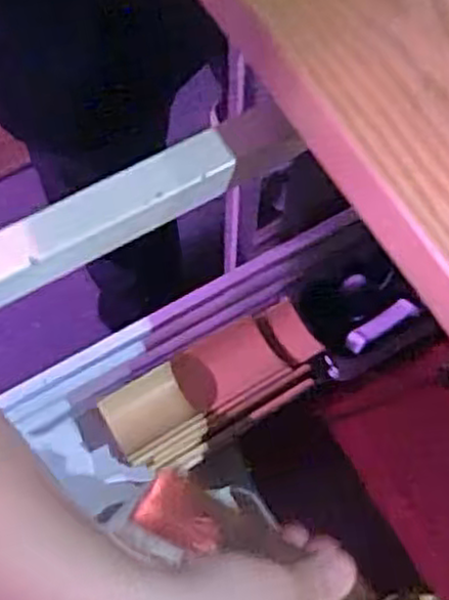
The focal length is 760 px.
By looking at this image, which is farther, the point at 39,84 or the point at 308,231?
the point at 308,231

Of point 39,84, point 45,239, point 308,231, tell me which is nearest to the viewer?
point 45,239

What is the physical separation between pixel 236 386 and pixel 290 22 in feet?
1.147

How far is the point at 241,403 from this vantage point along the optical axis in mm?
662

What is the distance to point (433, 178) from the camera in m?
0.364

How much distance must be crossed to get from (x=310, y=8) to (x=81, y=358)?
1.221ft

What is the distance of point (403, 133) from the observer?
37.4cm

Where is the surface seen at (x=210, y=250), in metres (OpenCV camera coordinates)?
(-0.019, -0.067, 1.030)

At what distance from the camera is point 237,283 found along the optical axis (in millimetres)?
705

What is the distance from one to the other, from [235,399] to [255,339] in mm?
60

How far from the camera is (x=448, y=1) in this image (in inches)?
15.84

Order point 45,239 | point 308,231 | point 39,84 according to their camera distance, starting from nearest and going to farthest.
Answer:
1. point 45,239
2. point 39,84
3. point 308,231

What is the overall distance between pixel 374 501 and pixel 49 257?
428 mm

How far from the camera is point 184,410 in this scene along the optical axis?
66.1 cm

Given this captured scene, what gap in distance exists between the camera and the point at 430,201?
0.359 m

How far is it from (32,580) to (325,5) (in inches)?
12.41

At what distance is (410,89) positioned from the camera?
0.382m

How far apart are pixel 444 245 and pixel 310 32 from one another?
135 mm

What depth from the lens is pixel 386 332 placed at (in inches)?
29.31

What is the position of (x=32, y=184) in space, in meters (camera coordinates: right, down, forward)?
(-0.290, -0.173, 1.150)

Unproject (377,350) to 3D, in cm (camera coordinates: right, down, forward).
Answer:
(14.9, 4.9, 73.6)
